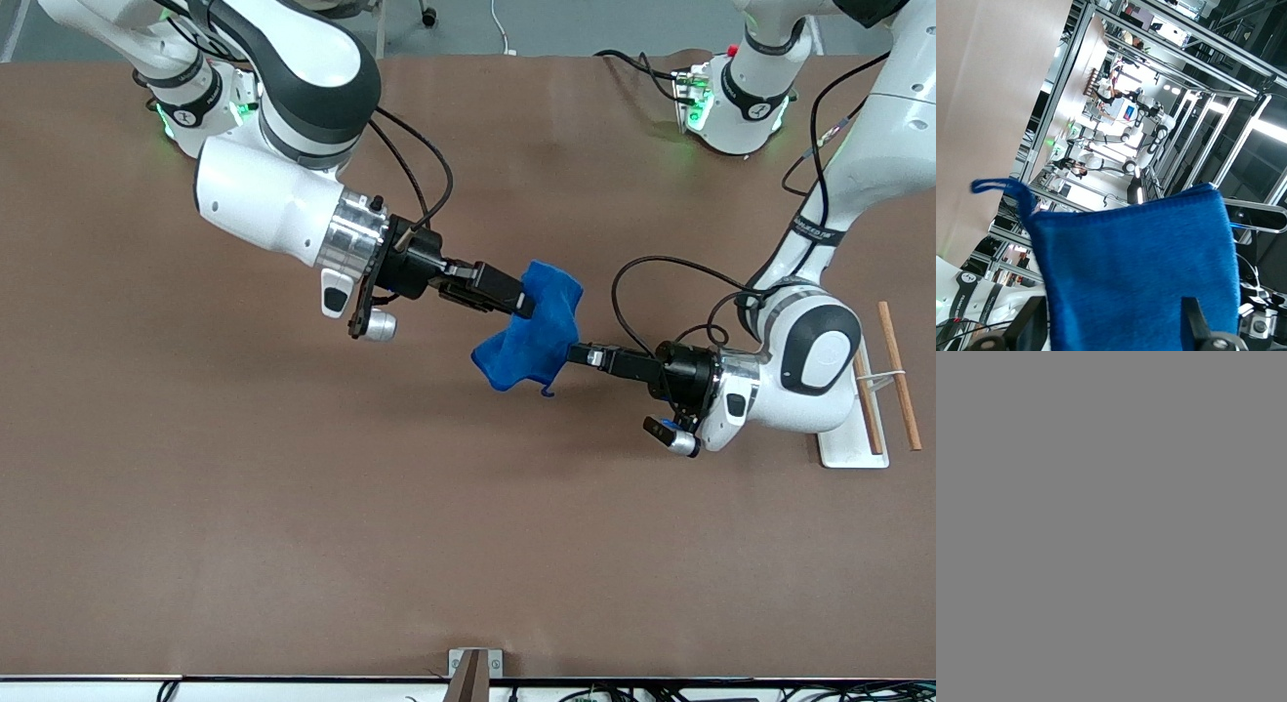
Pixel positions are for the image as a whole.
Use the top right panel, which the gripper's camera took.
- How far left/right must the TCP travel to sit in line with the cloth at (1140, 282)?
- 1.3 centimetres to the right.
